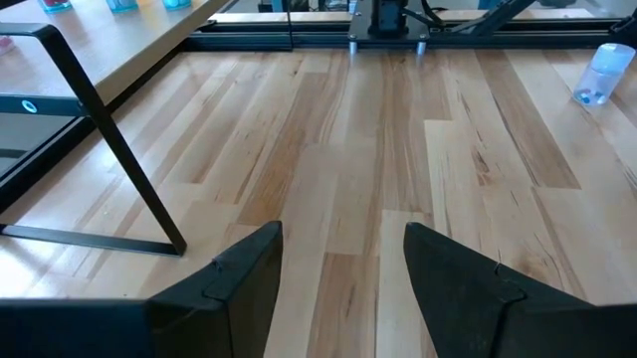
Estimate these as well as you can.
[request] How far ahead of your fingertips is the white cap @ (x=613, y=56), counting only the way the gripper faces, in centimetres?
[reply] Approx. 26.9 centimetres
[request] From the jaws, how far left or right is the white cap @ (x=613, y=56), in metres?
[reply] 0.299 metres right
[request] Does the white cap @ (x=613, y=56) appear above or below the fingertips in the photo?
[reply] Above
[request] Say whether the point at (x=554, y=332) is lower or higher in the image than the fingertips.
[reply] Lower
